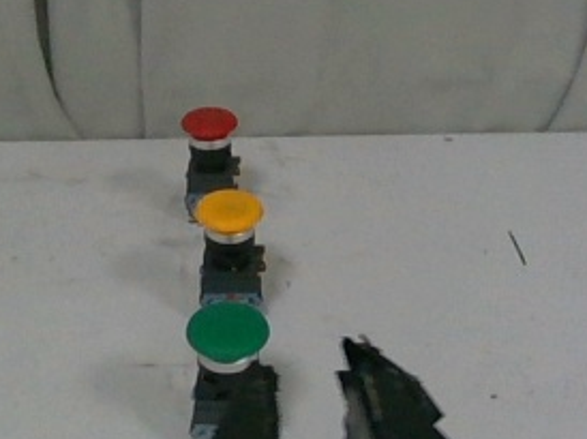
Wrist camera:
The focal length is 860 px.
Q: From the camera, how far is the green button?
1) 10.5 inches
2) 15.2 inches
A: 2
Q: Before the grasp: does the green button fit within a 3 inches grip aperture?
1) Yes
2) No
A: 1
